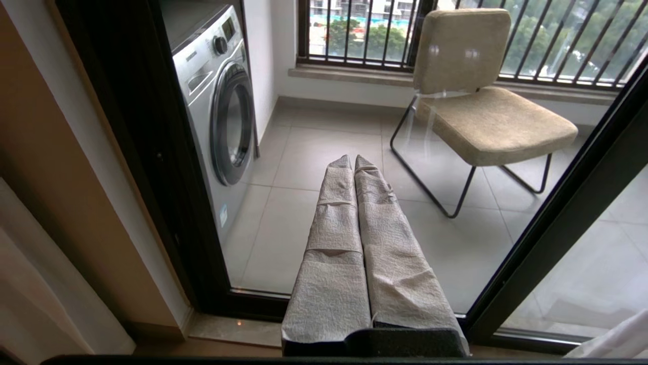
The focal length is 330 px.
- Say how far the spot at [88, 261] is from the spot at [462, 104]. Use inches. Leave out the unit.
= 63.1
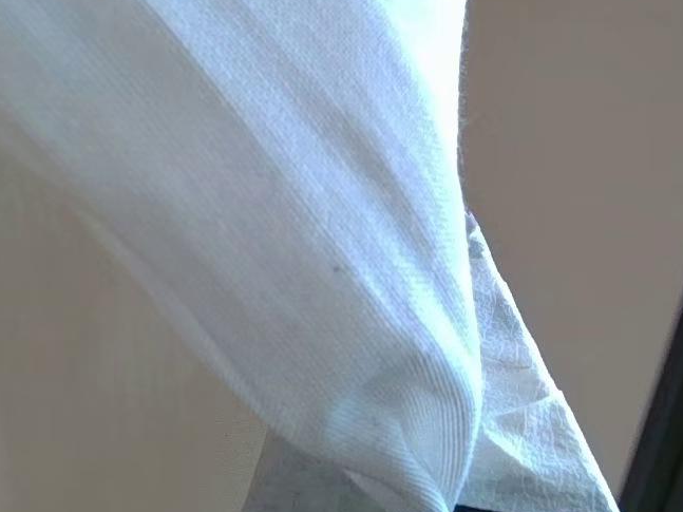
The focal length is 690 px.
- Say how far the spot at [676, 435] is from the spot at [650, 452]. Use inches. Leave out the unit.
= 0.6
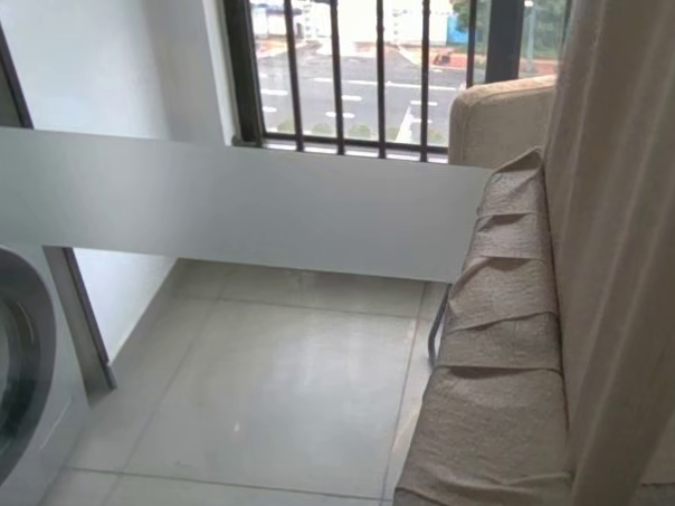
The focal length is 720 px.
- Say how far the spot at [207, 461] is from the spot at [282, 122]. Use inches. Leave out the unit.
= 36.6
